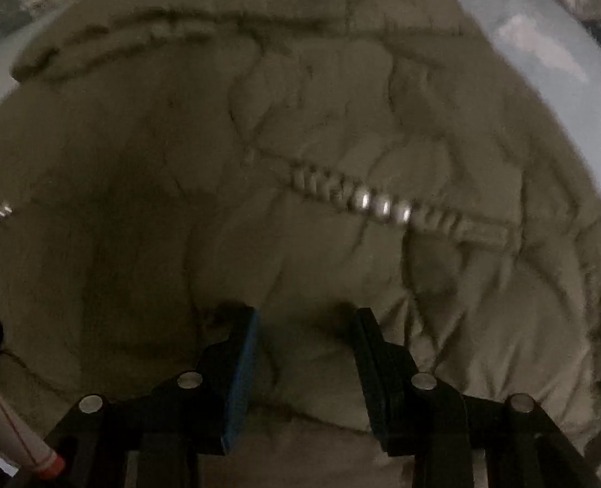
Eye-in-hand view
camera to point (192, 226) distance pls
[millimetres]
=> 139 millimeters
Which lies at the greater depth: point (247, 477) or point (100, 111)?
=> point (100, 111)
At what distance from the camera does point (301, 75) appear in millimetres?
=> 179 millimeters
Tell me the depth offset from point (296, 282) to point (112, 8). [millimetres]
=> 77 millimeters
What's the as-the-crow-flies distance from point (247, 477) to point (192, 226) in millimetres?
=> 106 millimeters
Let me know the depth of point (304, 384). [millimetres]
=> 113 millimeters
